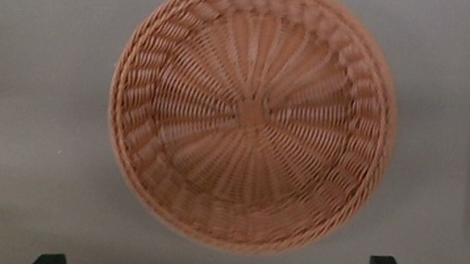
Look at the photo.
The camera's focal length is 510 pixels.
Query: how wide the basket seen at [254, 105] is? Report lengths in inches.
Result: Best guess: 11.4in.
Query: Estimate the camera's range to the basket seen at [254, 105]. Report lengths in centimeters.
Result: It's about 55.8cm away.
